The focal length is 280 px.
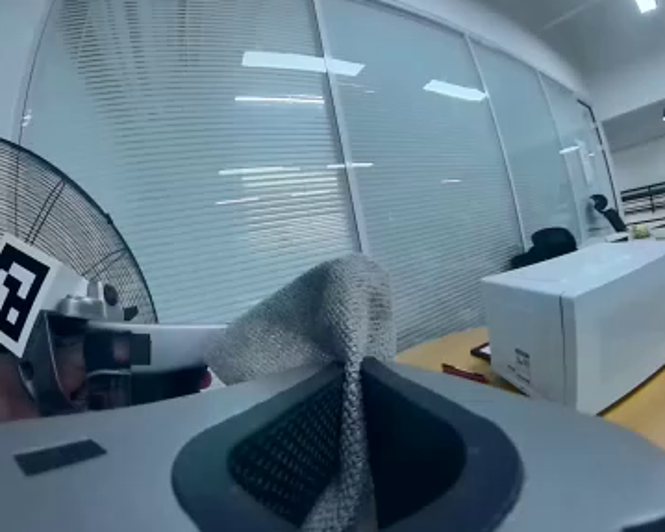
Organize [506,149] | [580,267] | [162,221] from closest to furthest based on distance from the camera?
[580,267] → [162,221] → [506,149]

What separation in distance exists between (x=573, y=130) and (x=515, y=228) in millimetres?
1877

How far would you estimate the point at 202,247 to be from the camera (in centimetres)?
79.5

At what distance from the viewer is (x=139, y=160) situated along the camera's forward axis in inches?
28.03

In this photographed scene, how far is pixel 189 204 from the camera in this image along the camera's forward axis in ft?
2.554

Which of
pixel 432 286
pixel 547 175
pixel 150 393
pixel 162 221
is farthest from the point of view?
pixel 547 175

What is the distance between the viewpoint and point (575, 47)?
2169 millimetres

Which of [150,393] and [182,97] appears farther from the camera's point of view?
[182,97]

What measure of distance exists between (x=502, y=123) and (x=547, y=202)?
66.7 centimetres

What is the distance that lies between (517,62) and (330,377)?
2765mm

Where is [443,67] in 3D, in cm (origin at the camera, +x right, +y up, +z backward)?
(61.6, 109.6, -124.4)

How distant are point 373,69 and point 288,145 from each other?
1.923ft

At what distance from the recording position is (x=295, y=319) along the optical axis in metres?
0.128

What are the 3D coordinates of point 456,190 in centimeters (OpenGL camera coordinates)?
(59.6, 35.5, -122.6)

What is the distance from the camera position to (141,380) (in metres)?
0.181

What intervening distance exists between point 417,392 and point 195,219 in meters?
0.843

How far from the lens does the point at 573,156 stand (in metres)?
1.947

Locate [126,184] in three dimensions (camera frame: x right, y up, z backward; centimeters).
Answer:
(-60.6, 21.8, -70.1)

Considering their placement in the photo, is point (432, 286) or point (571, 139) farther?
point (571, 139)

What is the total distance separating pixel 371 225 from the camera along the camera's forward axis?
102.2 cm

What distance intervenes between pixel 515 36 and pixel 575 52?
1796 mm

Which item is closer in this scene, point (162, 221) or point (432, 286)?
point (162, 221)

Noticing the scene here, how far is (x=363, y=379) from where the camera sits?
102 mm
